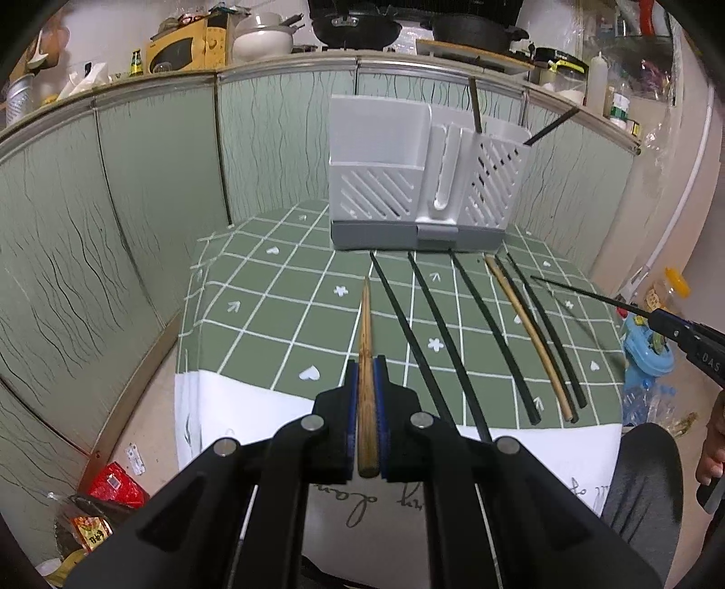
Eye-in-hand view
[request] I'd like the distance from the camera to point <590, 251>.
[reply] About 71.3 cm.
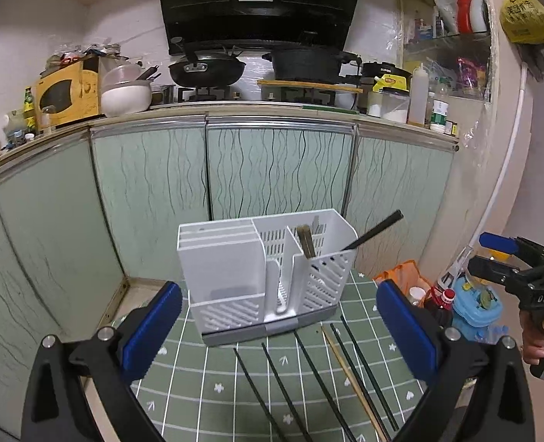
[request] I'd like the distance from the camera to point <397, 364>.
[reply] About 30.3 cm.
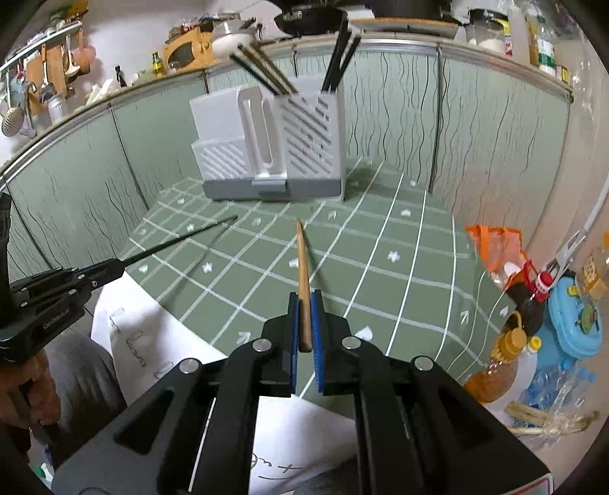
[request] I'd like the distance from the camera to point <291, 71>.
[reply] About 62.2 cm.
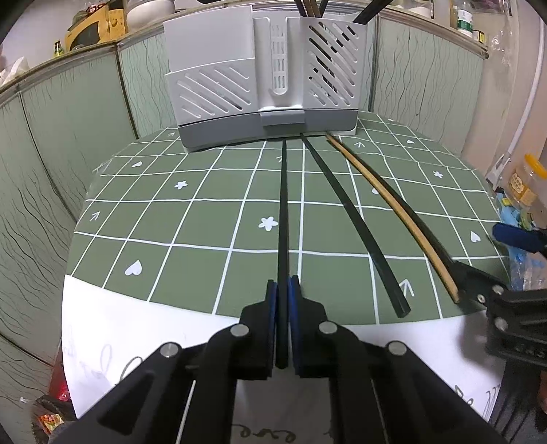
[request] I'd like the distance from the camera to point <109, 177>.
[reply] About 24.2 cm.
